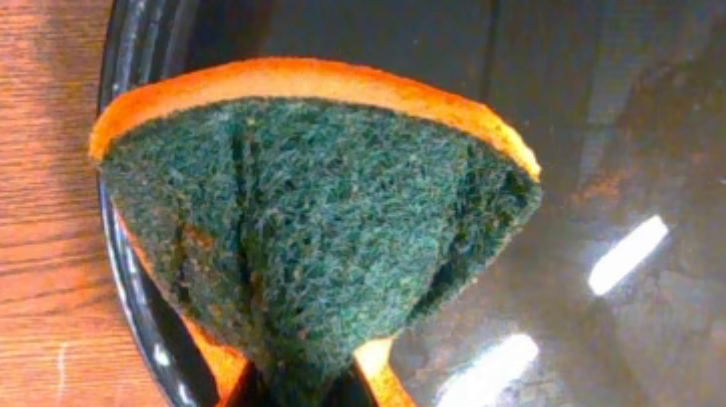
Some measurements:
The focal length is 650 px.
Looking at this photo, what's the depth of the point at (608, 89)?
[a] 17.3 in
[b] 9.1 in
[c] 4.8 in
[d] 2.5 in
b
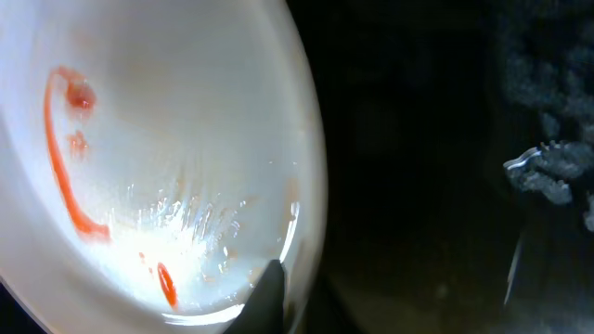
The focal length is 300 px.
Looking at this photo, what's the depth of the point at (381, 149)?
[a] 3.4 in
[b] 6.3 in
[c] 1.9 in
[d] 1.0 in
a
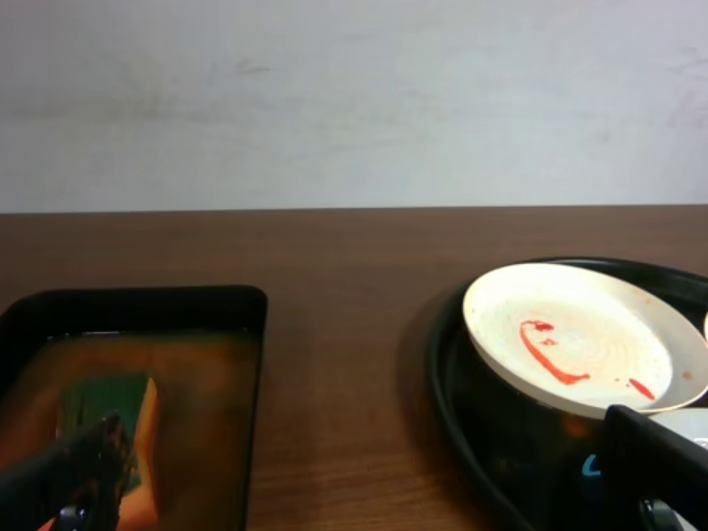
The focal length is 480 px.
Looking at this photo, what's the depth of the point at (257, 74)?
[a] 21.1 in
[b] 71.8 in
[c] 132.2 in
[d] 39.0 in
a
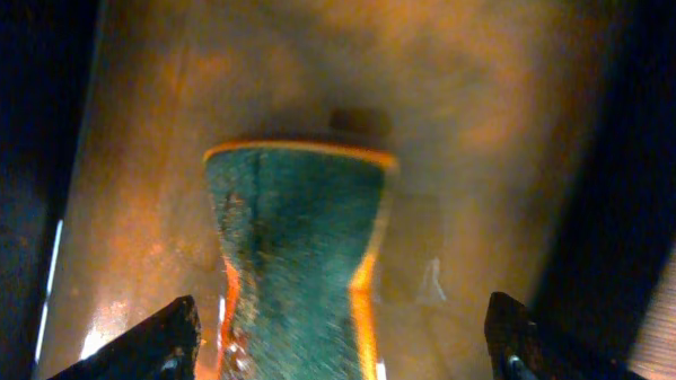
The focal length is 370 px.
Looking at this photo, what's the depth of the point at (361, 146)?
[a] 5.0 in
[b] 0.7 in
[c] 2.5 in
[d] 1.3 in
a
